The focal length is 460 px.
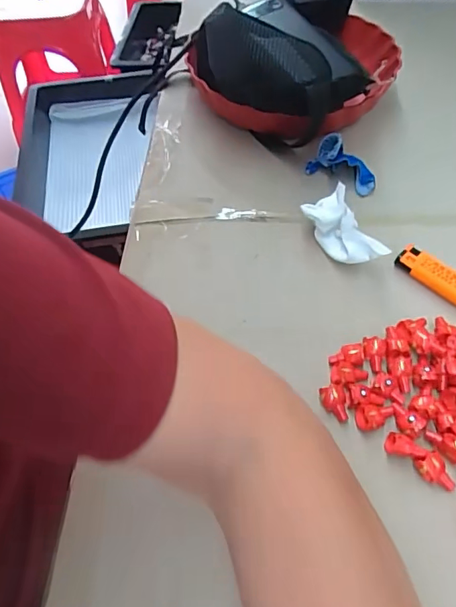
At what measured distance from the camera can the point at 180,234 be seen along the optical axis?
0.430 meters

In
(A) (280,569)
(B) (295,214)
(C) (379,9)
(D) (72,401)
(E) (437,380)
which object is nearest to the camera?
(D) (72,401)

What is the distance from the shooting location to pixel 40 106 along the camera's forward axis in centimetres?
90.4

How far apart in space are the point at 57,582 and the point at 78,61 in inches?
53.04

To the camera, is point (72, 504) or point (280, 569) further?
point (72, 504)

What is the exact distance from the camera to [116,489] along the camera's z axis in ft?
0.970

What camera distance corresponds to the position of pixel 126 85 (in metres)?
0.907

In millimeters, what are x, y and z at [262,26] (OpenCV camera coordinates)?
(34, -269, 448)

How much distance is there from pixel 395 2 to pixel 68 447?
0.793 m

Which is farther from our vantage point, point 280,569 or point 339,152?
point 339,152

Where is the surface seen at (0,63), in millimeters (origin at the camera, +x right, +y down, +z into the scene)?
(-718, -758, 1455)

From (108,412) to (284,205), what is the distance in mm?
316

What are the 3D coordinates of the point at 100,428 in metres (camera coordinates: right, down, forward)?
(-0.046, 0.045, 0.166)

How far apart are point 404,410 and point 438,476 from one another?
0.153 feet

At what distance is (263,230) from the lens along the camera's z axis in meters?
0.424

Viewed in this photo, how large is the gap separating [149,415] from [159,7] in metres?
1.196

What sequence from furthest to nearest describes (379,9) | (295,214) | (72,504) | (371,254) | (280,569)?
(379,9) > (295,214) > (371,254) > (72,504) > (280,569)

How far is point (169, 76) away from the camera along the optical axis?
0.579 m

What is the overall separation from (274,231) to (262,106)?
134 millimetres

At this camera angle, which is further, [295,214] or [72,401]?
[295,214]

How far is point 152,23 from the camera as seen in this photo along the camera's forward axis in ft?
3.573

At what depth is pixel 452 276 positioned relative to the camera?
0.370 meters

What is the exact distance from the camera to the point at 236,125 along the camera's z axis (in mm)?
507
